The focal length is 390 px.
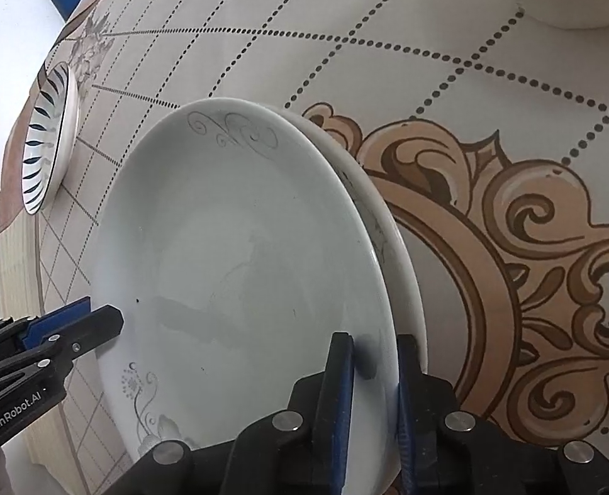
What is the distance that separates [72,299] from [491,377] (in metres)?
0.39

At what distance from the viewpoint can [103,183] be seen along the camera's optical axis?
30.7cm

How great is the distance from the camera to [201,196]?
185mm

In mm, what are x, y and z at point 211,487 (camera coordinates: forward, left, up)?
(69, 21, -50)

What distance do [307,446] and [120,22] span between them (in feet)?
1.38

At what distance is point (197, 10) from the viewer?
242mm

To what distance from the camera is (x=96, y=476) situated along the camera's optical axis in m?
0.37

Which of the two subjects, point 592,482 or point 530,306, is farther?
point 530,306

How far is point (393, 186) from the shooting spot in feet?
0.51

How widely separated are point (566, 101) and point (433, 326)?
104 millimetres

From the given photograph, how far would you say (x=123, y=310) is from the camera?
0.719ft

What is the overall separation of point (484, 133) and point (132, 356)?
22.5 cm

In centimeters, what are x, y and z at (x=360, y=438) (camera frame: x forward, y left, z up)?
(12.0, -1.7, -6.6)

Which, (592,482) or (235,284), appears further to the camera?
(235,284)

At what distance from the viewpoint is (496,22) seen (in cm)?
12.8

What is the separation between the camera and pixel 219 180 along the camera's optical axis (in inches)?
6.86

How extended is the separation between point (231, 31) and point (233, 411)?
8.66 inches

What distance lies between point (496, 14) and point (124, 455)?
0.43m

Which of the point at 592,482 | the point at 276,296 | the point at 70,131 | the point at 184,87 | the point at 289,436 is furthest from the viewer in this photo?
the point at 70,131

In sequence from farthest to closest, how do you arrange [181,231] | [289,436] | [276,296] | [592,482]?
[181,231] → [276,296] → [289,436] → [592,482]

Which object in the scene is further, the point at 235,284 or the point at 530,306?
the point at 235,284

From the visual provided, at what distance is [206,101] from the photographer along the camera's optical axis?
151mm

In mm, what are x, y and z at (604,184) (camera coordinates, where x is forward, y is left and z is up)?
(107, -106, 23)
